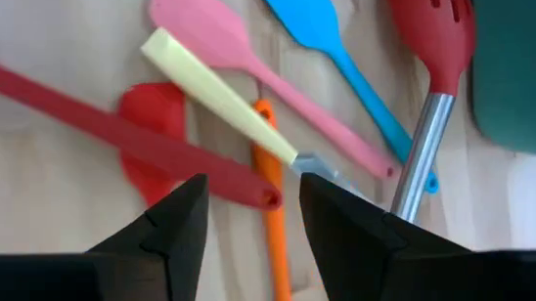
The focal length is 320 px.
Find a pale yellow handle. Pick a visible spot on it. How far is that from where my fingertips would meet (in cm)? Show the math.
Where the fingertips would meet: pixel (262, 190), depth ~ 10.9 cm
Pale yellow handle: pixel (177, 63), depth ~ 17.7 cm
Ahead = object depth - fingertip depth = 17.7 - 10.9 = 6.8 cm
Right of the fingertips ~ -4.0 cm
Down from the fingertips ~ -5.9 cm
Straight-line distance = sqrt(ahead**2 + right**2 + down**2) = sqrt(6.8**2 + (-4.0)**2 + (-5.9)**2) = 9.9 cm
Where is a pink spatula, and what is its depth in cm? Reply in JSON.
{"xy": [205, 25], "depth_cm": 19.2}
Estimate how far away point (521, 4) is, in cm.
20.4
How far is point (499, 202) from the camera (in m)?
0.271
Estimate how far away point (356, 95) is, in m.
0.224
